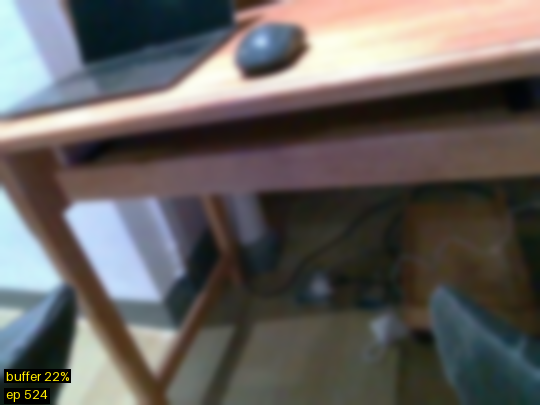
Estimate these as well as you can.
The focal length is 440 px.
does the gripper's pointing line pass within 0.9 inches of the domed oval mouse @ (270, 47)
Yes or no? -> No
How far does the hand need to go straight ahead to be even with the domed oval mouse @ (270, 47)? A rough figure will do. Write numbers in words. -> Thirteen inches
